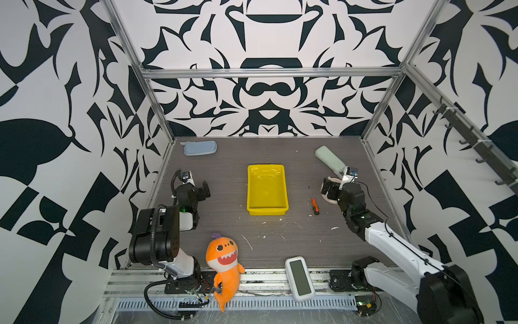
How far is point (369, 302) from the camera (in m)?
0.721
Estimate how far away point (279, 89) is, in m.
1.043
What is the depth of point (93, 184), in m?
0.695
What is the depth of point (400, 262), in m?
0.498
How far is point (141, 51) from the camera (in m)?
0.895
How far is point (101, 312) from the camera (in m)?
0.707
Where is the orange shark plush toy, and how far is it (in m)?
(221, 254), 0.735 m
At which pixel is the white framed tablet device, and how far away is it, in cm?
(300, 281), 71.4 cm
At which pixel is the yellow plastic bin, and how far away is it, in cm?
(267, 194), 100.4 cm
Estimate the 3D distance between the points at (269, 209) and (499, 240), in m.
0.695
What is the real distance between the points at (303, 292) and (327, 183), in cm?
38.8
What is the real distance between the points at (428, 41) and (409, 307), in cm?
94.3
